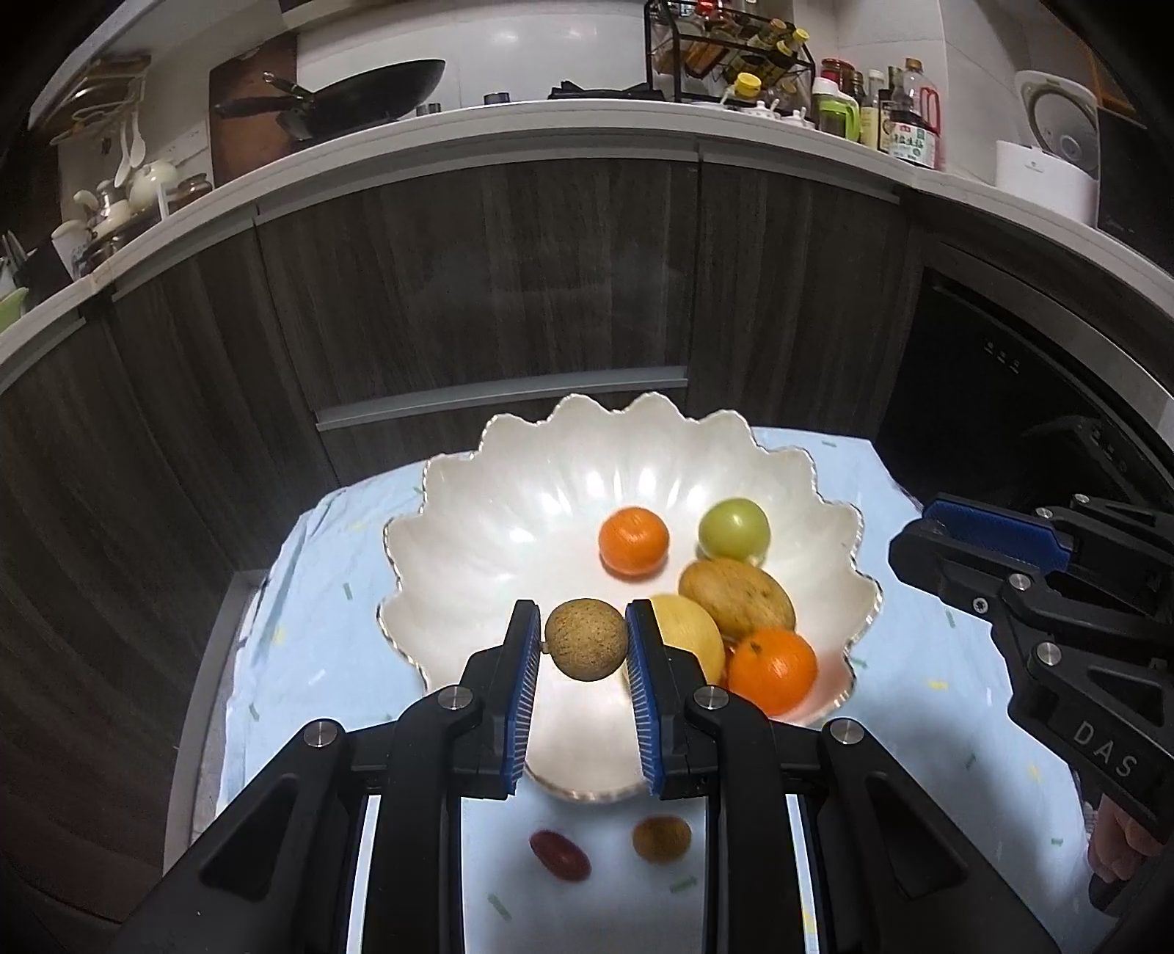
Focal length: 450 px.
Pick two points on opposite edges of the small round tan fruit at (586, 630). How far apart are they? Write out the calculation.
Actual size: about 2.2 cm
Edges: (586, 598), (586, 682)
Apparent size = 682 - 598 = 84 px
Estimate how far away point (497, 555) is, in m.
0.304
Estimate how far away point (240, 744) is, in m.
0.190
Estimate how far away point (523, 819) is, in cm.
18.5
